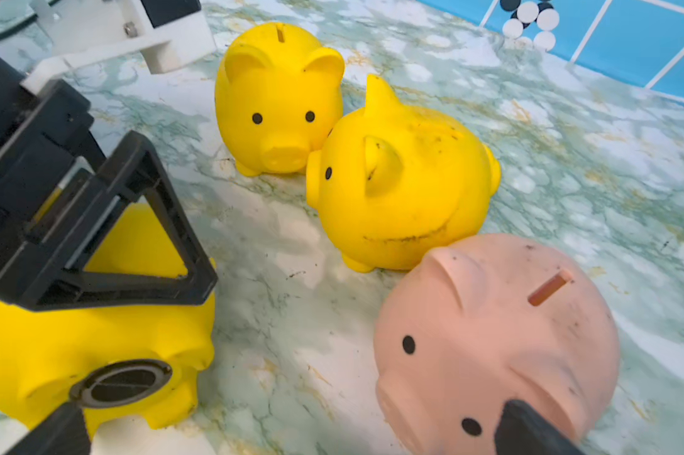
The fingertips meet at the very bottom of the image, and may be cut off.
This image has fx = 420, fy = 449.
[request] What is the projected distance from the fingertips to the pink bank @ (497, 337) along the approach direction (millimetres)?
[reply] 66mm.
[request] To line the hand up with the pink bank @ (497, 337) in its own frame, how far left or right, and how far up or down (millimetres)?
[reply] 87mm right, then 41mm down.
